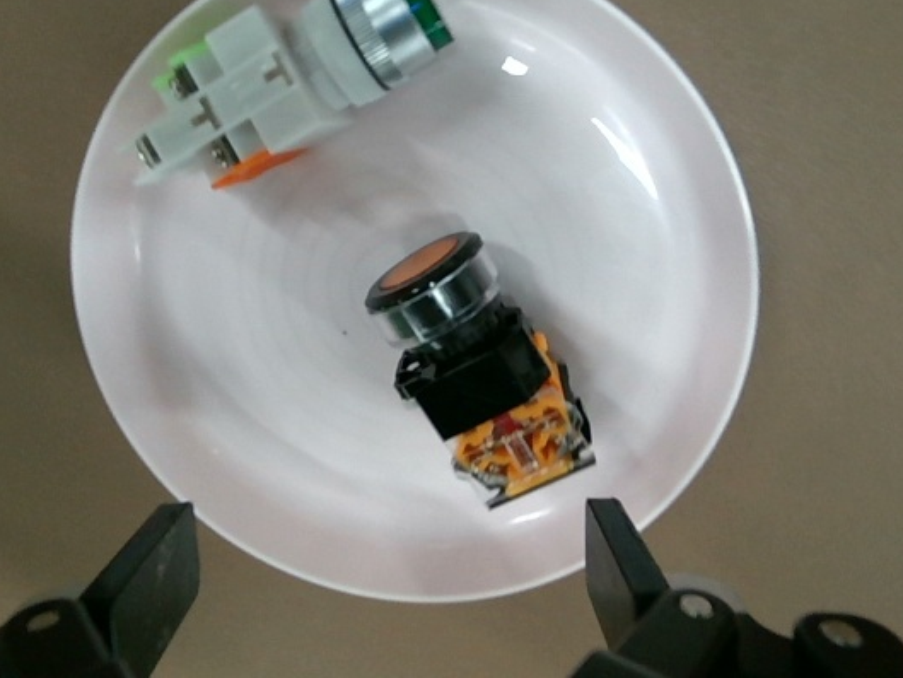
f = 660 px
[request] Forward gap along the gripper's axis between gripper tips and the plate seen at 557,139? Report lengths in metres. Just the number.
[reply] 0.02
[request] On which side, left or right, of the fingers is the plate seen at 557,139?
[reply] right
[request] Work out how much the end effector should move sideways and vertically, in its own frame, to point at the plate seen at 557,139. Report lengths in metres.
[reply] right by 0.04, then up by 0.09
